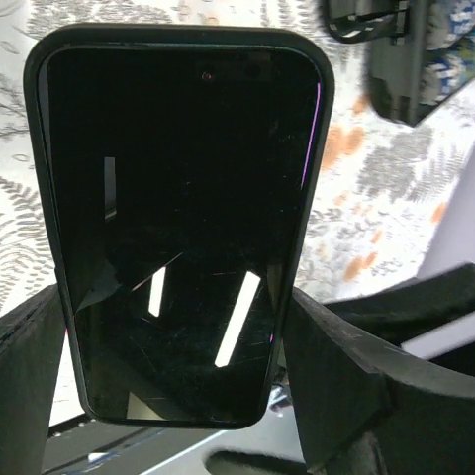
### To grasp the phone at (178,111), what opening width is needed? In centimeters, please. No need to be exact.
7

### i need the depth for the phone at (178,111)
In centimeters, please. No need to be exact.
10

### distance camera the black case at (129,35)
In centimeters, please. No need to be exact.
9

